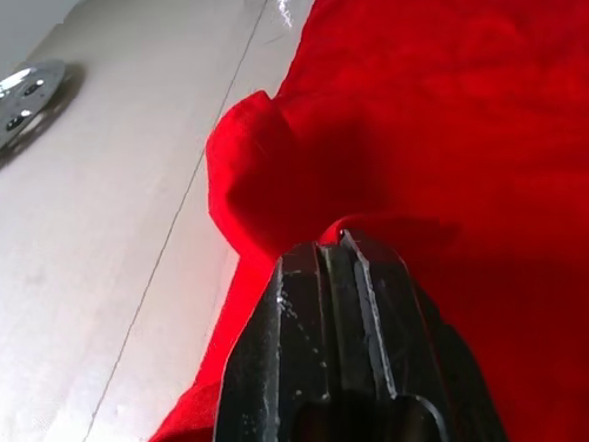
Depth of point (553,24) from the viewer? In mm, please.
It's about 220mm away.
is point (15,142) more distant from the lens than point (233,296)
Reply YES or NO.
YES
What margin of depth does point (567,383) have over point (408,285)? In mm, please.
50mm farther.
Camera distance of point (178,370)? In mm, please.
Approximately 183mm.
